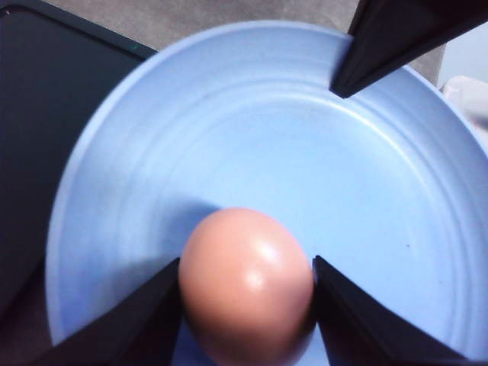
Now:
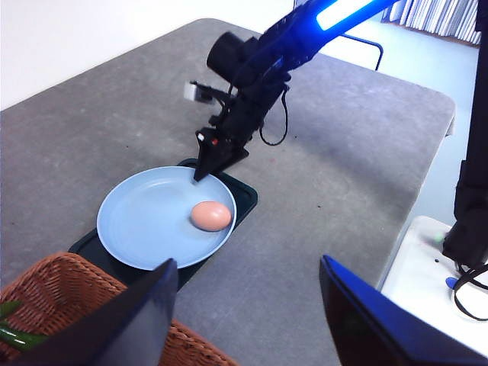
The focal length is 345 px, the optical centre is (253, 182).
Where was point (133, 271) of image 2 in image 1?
out of view
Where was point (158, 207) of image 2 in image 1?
out of view
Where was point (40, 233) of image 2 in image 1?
out of view
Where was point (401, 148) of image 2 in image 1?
out of view
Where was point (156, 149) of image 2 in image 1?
out of view
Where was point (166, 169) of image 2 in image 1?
out of view
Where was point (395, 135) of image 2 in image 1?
out of view
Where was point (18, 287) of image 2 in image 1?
out of view
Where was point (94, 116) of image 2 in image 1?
out of view
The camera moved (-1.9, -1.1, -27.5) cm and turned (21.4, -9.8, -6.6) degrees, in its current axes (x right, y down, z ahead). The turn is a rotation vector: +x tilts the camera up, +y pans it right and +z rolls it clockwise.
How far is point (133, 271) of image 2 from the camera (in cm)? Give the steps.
Match in image 1: out of view, so can't triangulate
Estimated depth: about 47.9 cm
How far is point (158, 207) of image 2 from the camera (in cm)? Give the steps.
Match in image 1: out of view, so can't triangulate
Estimated depth: about 55.7 cm
